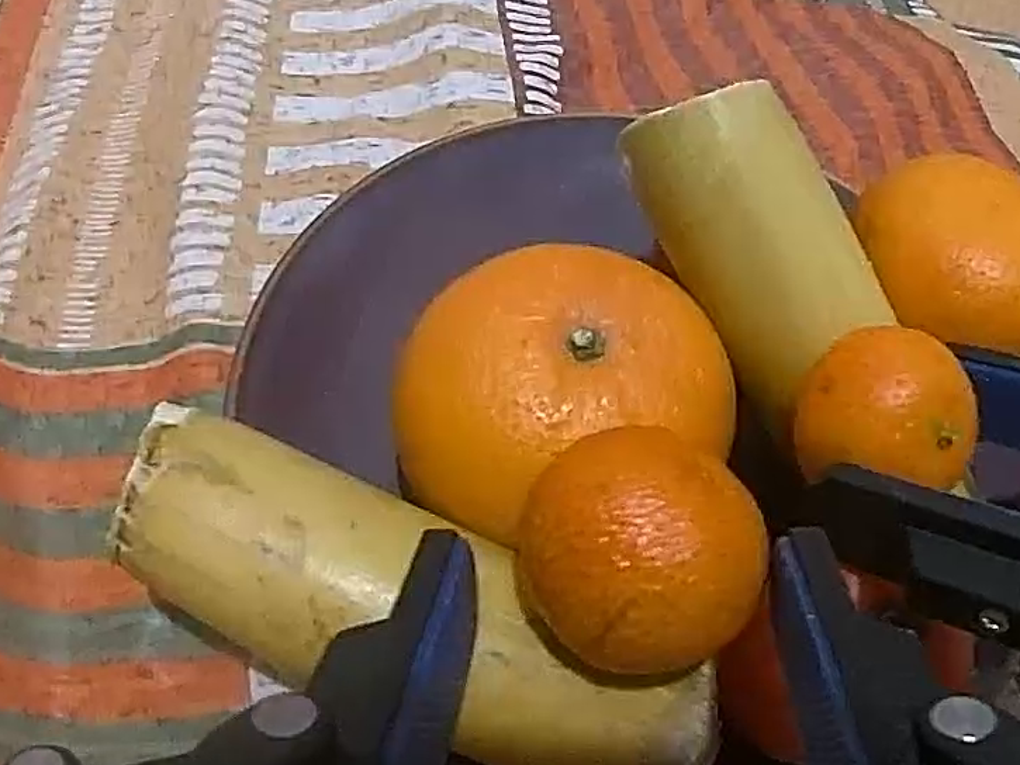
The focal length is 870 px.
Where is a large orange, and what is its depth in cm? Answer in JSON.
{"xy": [567, 366], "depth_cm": 15.0}
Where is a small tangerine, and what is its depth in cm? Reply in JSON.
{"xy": [640, 550], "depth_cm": 11.2}
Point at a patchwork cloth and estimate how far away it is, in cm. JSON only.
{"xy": [65, 130], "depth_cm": 22.1}
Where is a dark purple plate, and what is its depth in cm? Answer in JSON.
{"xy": [404, 211], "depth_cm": 21.4}
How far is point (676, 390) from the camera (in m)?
0.156
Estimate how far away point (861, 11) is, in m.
0.365
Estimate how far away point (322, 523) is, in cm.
12.8
